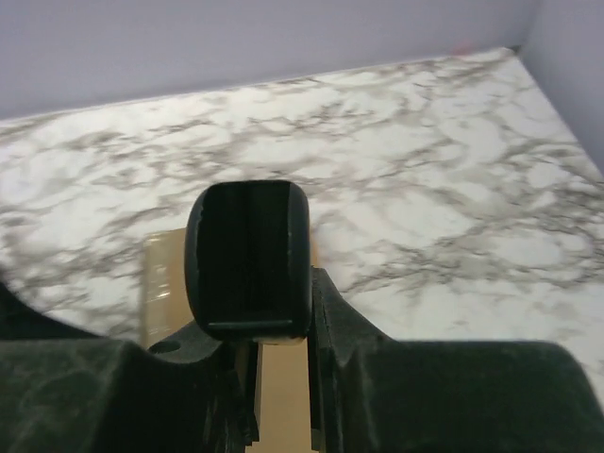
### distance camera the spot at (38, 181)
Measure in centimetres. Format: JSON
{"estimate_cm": 54.9}

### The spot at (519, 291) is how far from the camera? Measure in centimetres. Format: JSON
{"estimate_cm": 41.3}

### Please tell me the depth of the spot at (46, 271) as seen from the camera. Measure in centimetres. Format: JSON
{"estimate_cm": 46.8}

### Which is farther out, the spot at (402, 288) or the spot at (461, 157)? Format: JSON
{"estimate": "spot at (461, 157)"}

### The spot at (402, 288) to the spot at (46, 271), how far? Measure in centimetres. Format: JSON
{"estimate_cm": 44.5}

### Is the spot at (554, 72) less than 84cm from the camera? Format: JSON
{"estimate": true}

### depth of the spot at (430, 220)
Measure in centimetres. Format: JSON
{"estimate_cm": 46.9}

